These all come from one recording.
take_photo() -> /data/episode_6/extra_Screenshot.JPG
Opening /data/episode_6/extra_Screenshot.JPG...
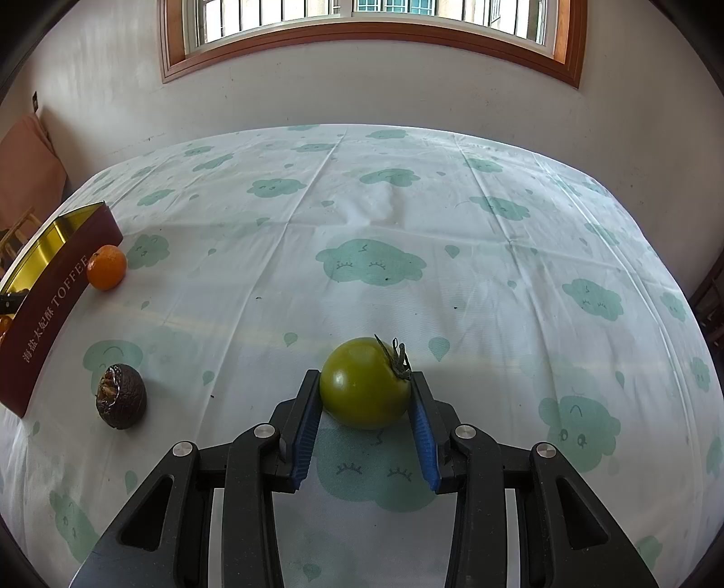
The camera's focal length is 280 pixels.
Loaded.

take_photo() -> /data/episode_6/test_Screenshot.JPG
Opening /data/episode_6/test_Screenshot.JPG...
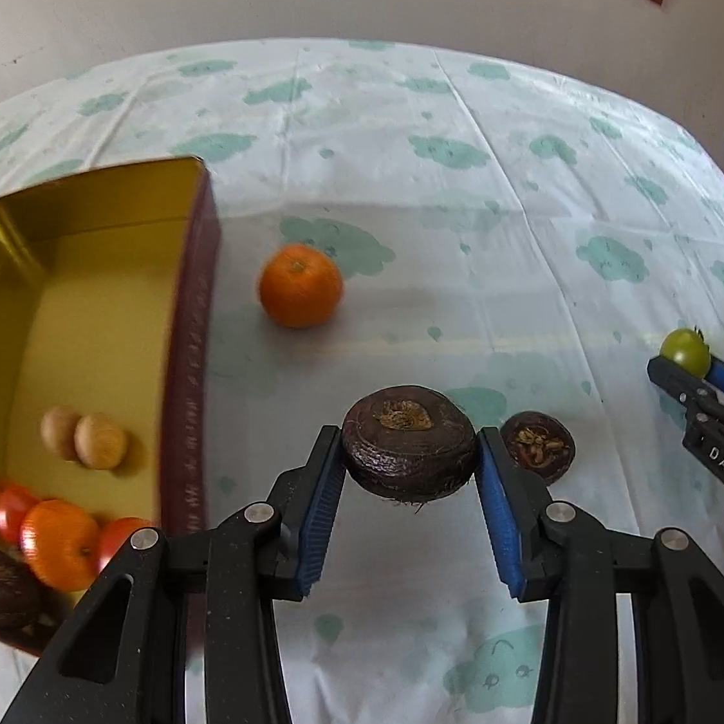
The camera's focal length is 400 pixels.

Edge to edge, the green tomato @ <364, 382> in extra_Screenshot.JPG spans 35 millimetres.
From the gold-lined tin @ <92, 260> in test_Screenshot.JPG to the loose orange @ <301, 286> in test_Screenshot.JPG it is 149 millimetres.
